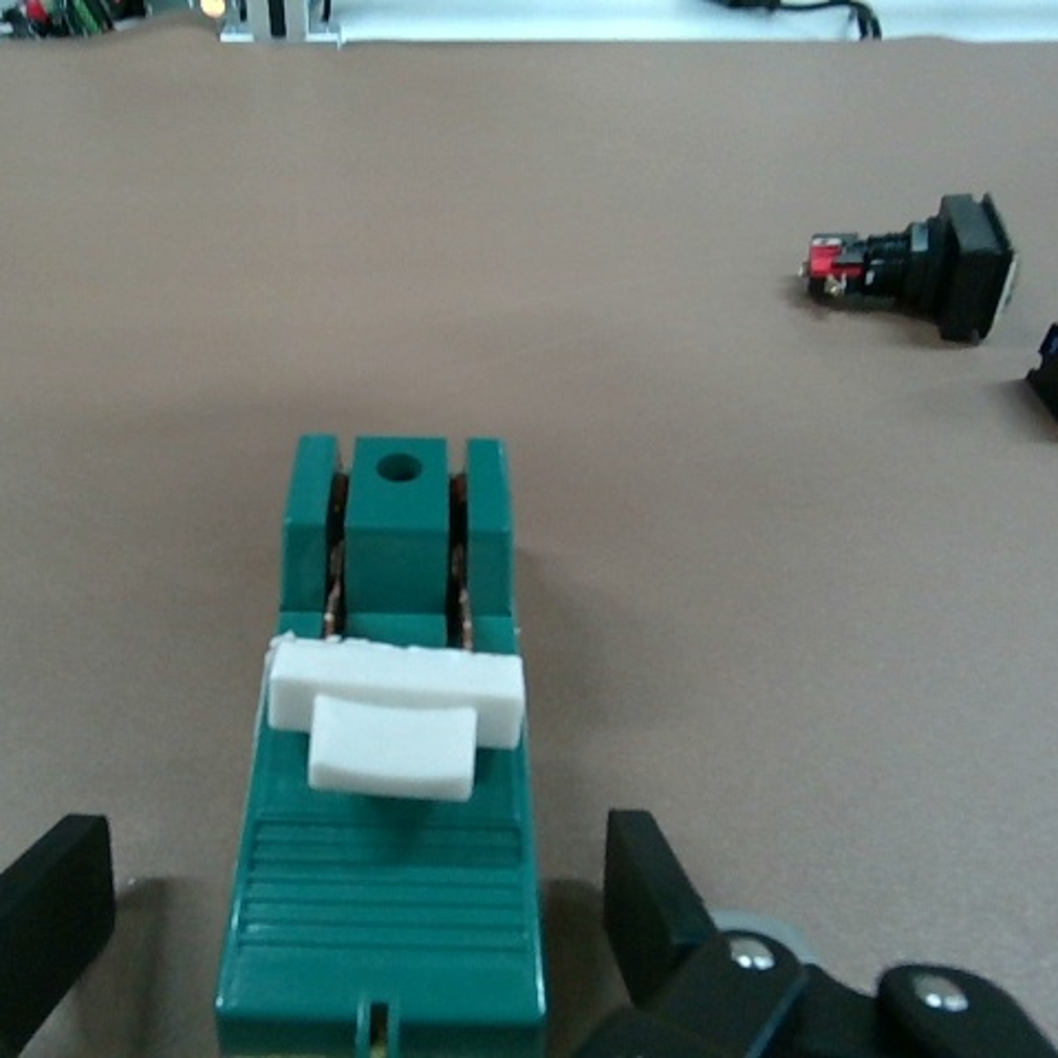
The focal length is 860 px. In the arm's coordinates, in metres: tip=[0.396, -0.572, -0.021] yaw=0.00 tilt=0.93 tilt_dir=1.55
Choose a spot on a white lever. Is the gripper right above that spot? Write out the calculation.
White lever: at (395, 715)
Spot straight below the gripper: (358, 861)
Offset right in the picture ≈ 0.008 m
Offset up in the picture ≈ -0.007 m, ignoring height (the point only appears above the landing spot because of the viewpoint)
Picture right, in the arm's axes = (cos(yaw), sin(yaw)) = (cos(0.00), sin(0.00)) = (1.000, 0.000)
Picture up, in the arm's axes = (-sin(yaw), cos(yaw)) = (0.000, 1.000)
Move = offset right × picture right + offset up × picture up = 0.008 × (1.000, 0.000) + (-0.007) × (0.000, 1.000) = (0.008, -0.007) m
Goal = tip + move = (0.396, -0.572) + (0.008, -0.007) = (0.404, -0.579) m
Length of the move = √(0.008² + (-0.007)²) = 0.011 m
Lined up (within 0.02 m)? 0.011 < 0.02, so yes
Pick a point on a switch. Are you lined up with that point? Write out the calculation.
Switch: at (393, 871)
Spot straight below the gripper: (358, 861)
Offset right in the picture ≈ 0.007 m
Offset up in the picture ≈ -0.024 m
Picture right, in the arm's axes = (cos(yaw), sin(yaw)) = (cos(0.00), sin(0.00)) = (1.000, 0.000)
Picture up, in the arm's axes = (-sin(yaw), cos(yaw)) = (0.000, 1.000)
Move = offset right × picture right + offset up × picture up = 0.007 × (1.000, 0.000) + (-0.024) × (0.000, 1.000) = (0.007, -0.024) m
Goal = tip + move = (0.396, -0.572) + (0.007, -0.024) = (0.403, -0.596) m
Length of the move = √(0.007² + (-0.024)²) = 0.025 m
Lined up (within 0.02 m)? 0.025 ≥ 0.02, so no
